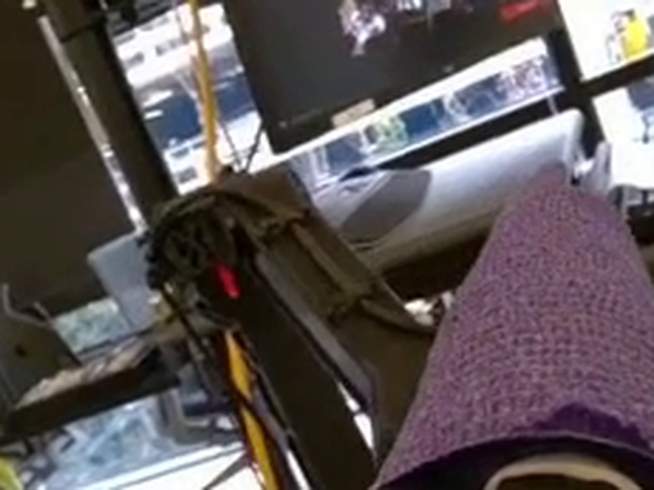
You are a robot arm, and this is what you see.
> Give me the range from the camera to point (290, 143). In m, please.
0.871 metres.
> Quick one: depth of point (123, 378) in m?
1.956 metres.
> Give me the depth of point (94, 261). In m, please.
3.156 metres.
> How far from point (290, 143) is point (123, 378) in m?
1.216 metres.
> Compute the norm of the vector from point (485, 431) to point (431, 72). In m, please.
0.984 metres.
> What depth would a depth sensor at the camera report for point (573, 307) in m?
0.109 metres.
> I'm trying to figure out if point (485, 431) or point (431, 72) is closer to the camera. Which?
Point (485, 431).
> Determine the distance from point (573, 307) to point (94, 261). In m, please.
3.154 metres.
